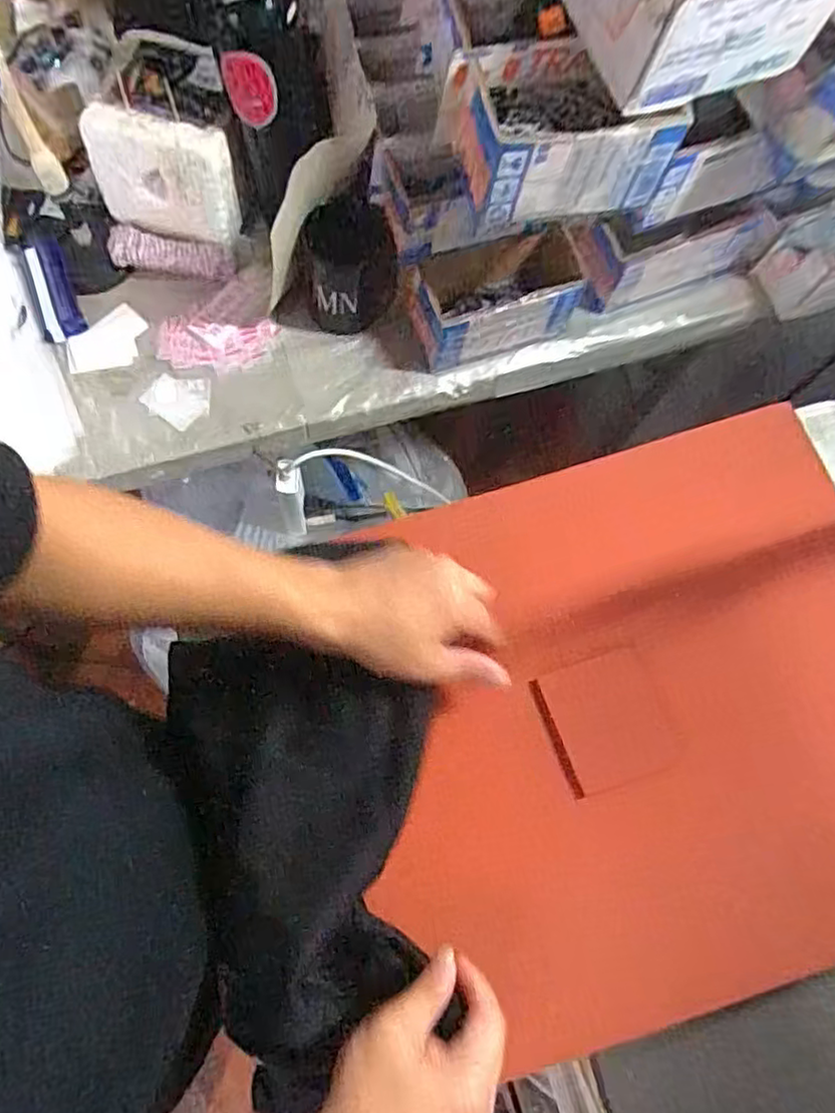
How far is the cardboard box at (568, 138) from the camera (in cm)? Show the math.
Edges: (439, 116), (693, 116)
Real size ≈ 20.2 cm
Size in pixels = 693 - 439 = 254 px
Focal length ≈ 650 px
Distance = focal length × real size / size in pixels = 650 × 20.2 / 254 = 51.7 cm
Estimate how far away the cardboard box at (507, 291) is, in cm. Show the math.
Edges: (409, 320), (582, 270)
Real size ≈ 18.7 cm
Size in pixels = √((582 - 409)² + (320 - 270)²) = 180 px
Distance = focal length × real size / size in pixels = 650 × 18.7 / 180 = 67.5 cm
